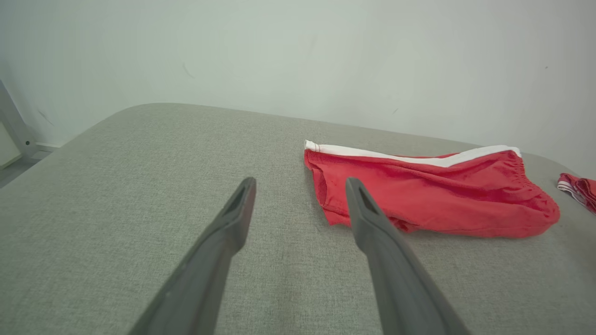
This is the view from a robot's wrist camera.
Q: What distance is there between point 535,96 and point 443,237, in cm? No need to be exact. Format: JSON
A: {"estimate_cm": 69}
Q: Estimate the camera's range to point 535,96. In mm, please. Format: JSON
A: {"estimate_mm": 609}
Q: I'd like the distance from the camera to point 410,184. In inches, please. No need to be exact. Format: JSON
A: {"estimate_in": 10}
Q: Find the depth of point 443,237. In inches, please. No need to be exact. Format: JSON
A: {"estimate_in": 9}
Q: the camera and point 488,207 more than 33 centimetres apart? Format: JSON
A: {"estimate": false}
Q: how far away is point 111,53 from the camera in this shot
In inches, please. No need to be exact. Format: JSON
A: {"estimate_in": 21}
